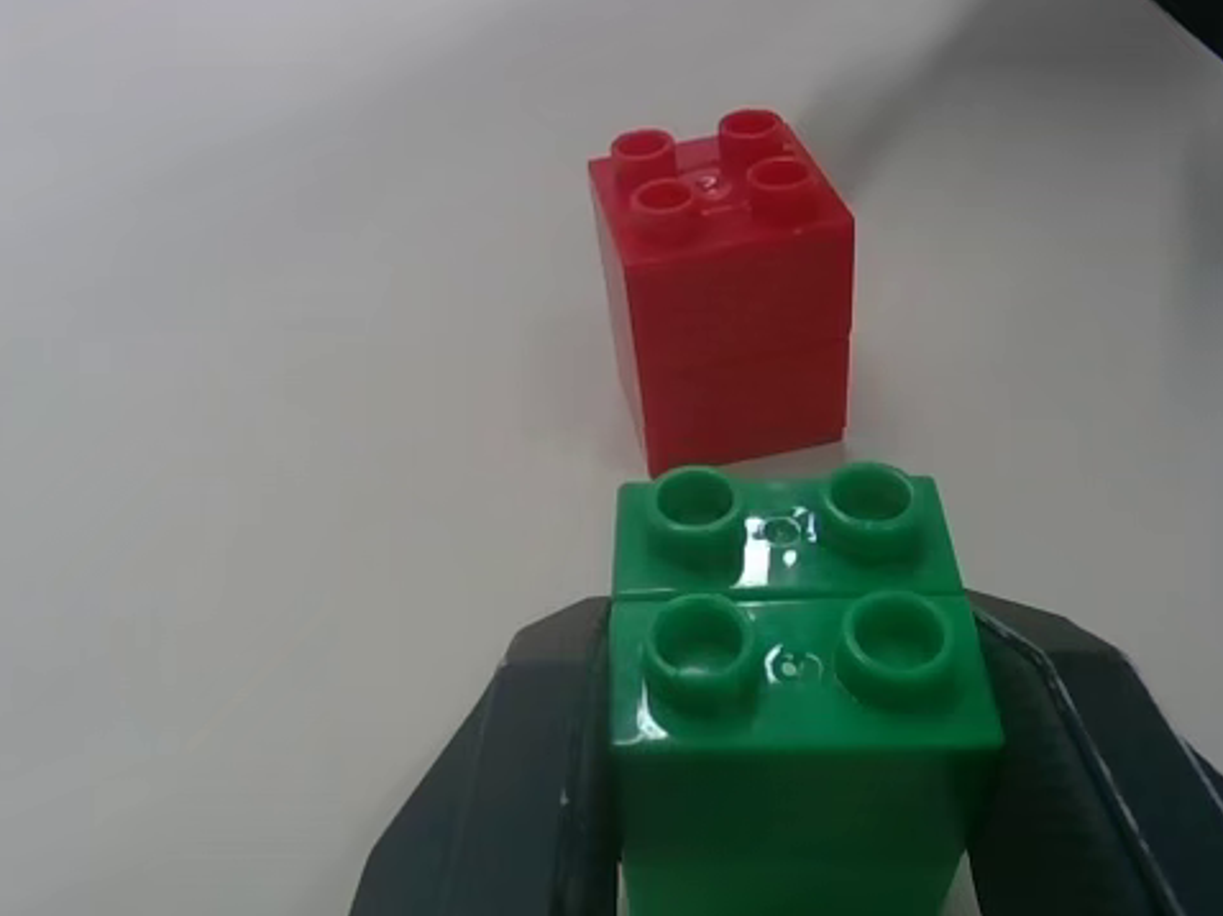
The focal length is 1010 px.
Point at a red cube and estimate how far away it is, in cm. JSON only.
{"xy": [727, 236], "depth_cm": 13.3}
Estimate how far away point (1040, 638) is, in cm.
7.8
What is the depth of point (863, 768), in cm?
7.7
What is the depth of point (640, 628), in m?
0.085
